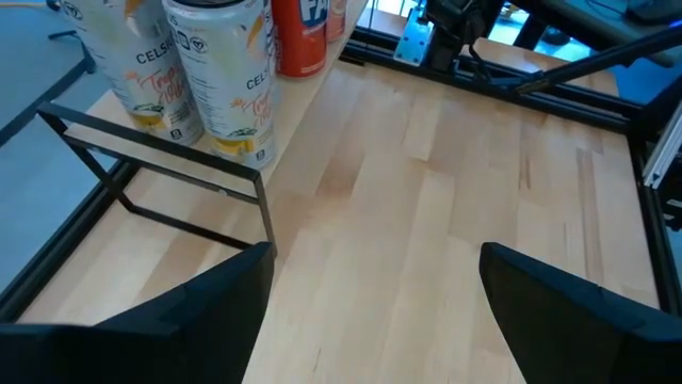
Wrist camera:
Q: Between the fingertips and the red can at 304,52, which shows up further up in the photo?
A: In the photo, the red can at 304,52 appears further up.
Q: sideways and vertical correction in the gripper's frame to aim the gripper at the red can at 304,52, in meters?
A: Shift 0.052 m left and 0.072 m up.
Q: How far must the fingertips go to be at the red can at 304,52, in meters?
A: 0.294 m away.
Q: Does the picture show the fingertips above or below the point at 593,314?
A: The fingertips appear above the point at 593,314 in the picture.
